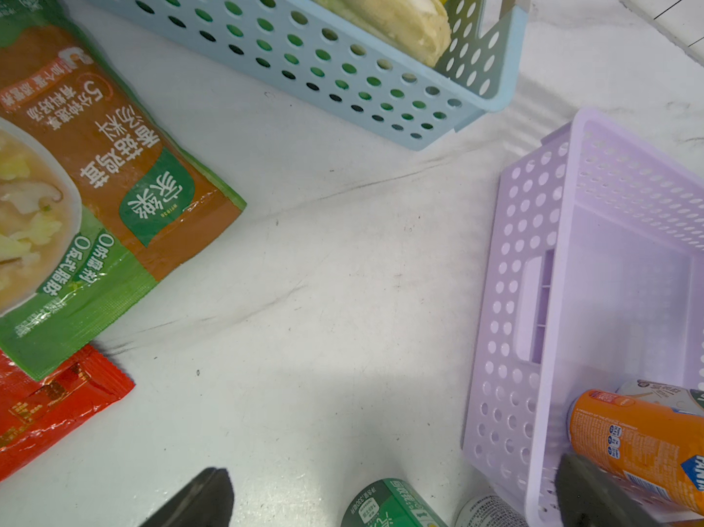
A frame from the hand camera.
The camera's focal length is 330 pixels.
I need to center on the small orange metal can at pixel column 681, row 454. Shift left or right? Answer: Right.
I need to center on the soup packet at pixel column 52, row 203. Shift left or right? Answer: Left.
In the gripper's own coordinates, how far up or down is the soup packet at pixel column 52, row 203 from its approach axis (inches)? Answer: 2.1 in up.
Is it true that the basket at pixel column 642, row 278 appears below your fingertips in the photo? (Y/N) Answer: N.
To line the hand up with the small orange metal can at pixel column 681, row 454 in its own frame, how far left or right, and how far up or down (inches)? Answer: 8.2 in right, then 4.1 in down.
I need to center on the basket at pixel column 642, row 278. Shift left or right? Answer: Right.
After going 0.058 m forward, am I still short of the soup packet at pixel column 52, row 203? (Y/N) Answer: Y.
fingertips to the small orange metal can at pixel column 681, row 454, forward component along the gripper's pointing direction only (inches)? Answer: Approx. 3.6 in.
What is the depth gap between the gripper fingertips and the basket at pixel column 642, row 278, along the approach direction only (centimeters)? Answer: Approx. 26.9 cm.
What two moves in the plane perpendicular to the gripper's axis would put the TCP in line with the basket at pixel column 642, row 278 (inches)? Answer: 11.7 in right, then 2.4 in down.
